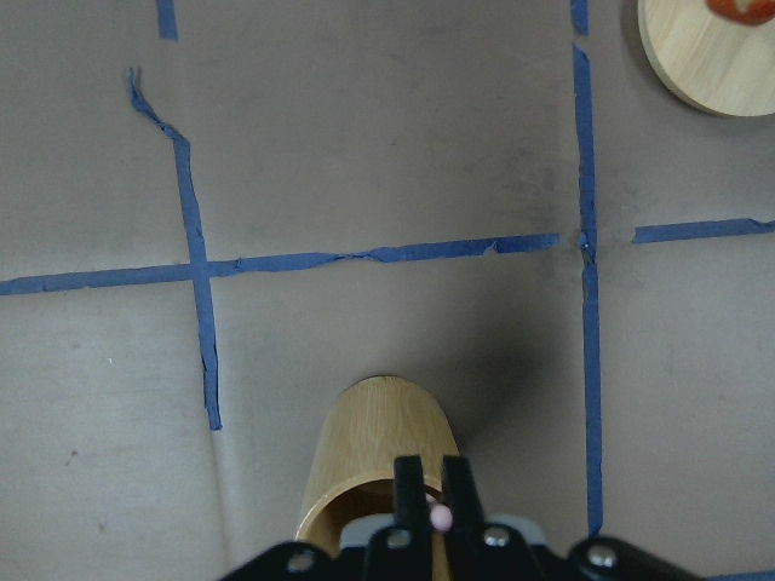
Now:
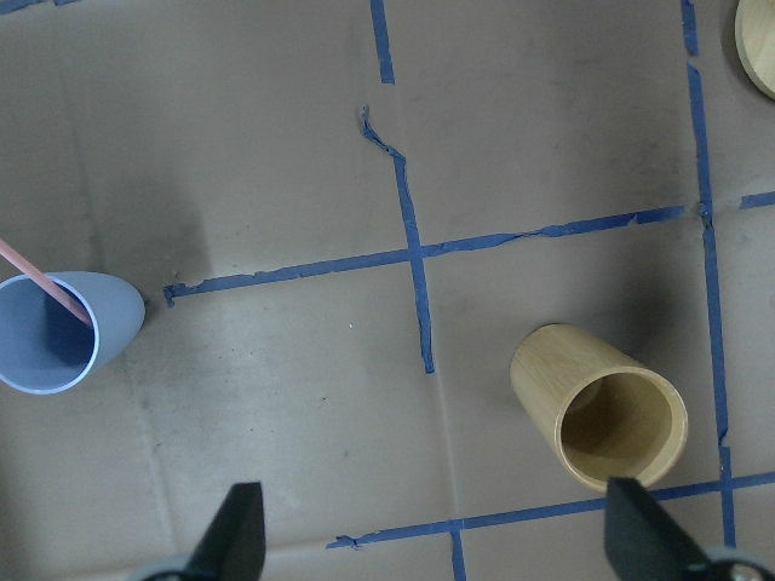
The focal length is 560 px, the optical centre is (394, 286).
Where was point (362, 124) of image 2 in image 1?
[131, 91]
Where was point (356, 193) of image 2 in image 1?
[121, 183]
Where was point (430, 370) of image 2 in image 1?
[216, 426]
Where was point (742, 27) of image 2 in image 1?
[646, 1]
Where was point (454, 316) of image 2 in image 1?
[250, 357]
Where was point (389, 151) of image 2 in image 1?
[167, 131]
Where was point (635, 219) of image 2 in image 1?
[493, 247]
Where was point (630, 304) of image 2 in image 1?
[483, 357]
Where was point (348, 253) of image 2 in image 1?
[108, 264]
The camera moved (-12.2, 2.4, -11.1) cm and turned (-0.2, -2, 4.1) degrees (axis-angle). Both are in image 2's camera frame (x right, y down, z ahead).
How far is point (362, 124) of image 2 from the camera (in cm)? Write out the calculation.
Same point in image 1: (131, 91)
Lens distortion: small
Corrected for the turn = (131, 91) rotated by (0.2, 2, -4.1) degrees = (141, 110)
Parallax in x = 141 - 362 = -221 px
Pixels from centre = 141 - 394 = -253 px
Depth = (focal length × move right - pixels from centre × move ahead) / parallax = (560 × (-12.2) - (-253) × (-11.1)) / (-221) = (-6832 - 2808.3) / (-221) = -9640.3 / (-221) = 43.6 cm
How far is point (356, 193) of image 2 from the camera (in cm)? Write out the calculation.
Same point in image 1: (121, 183)
Lens distortion: small
Corrected for the turn = (121, 183) rotated by (0.2, 2, -4.1) degrees = (138, 201)
Parallax in x = 138 - 356 = -218 px
Pixels from centre = 138 - 394 = -256 px
Depth = (focal length × move right - pixels from centre × move ahead) / parallax = (560 × (-12.2) - (-256) × (-11.1)) / (-218) = (-6832 - 2841.6) / (-218) = -9673.6 / (-218) = 44.4 cm
